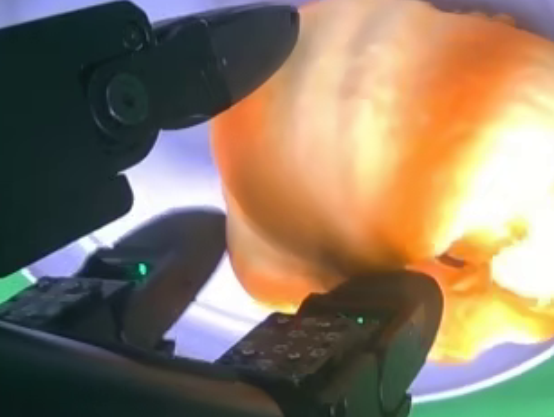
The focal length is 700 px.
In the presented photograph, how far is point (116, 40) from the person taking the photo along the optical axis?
11.8cm

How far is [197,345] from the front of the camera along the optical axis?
0.838 ft

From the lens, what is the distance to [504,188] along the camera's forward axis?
15.8 cm

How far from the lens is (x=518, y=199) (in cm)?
16.0

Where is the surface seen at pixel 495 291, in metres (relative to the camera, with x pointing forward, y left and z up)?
(0.177, -0.056, -0.021)

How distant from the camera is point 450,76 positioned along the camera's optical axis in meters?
0.157

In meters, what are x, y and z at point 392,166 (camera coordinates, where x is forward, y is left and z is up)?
(0.159, -0.026, 0.009)

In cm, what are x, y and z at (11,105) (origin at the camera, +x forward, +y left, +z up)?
(10.7, 4.0, 1.5)

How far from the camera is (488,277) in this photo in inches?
6.93

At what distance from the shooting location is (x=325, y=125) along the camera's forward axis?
0.161 meters

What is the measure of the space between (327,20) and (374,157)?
0.034 metres

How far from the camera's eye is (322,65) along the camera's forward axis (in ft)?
0.528

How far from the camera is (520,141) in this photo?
15.3cm
